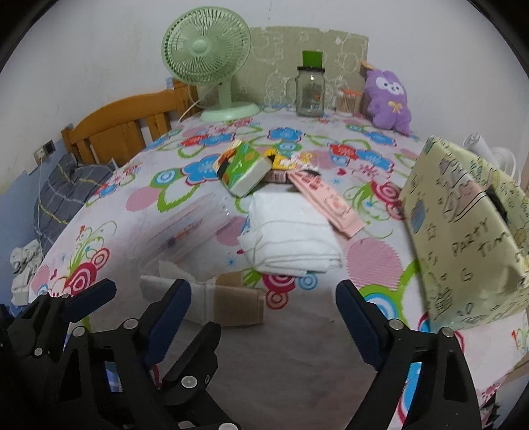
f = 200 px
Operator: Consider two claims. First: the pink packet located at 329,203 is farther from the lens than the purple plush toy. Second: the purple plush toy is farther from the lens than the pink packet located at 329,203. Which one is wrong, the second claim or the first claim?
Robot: the first claim
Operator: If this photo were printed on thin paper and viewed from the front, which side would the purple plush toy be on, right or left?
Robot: right
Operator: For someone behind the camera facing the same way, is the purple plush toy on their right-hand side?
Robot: yes
